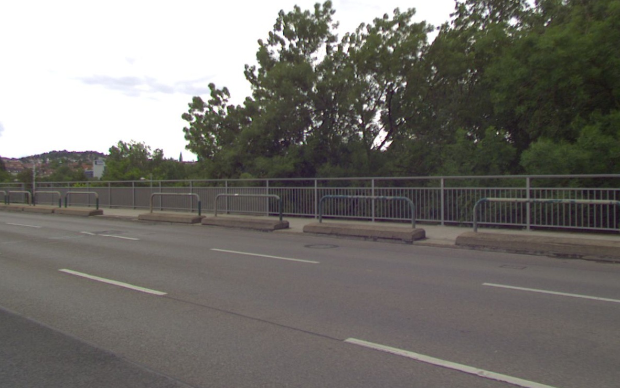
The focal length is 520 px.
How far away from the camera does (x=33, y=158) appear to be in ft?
105

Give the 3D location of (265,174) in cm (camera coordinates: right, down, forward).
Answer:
(-176, -78, 2062)

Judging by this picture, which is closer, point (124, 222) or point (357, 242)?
point (357, 242)

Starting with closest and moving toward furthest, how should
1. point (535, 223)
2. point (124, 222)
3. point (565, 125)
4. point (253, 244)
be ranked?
1. point (253, 244)
2. point (535, 223)
3. point (565, 125)
4. point (124, 222)

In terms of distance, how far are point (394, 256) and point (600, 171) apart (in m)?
7.89

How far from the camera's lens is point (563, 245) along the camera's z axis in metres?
9.43

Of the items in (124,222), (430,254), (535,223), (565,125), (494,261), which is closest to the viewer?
(494,261)

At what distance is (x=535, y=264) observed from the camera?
871 cm

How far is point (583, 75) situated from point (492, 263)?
841 cm

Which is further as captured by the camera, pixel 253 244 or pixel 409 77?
pixel 409 77

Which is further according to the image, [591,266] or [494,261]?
[494,261]

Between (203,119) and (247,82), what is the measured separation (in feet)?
13.4

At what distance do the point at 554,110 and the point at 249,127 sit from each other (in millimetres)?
11963

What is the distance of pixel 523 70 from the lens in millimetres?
14909

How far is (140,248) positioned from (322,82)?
9942 mm

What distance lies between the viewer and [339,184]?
63.9ft

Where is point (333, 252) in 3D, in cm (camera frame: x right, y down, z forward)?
(48, 114, 1054)

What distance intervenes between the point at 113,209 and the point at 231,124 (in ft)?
26.2

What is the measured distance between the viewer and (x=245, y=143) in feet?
70.4

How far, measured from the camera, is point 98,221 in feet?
65.8

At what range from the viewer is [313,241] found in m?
12.4

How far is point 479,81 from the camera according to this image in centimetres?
2268

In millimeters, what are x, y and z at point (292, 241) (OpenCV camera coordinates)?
(-398, 1092, 12455)
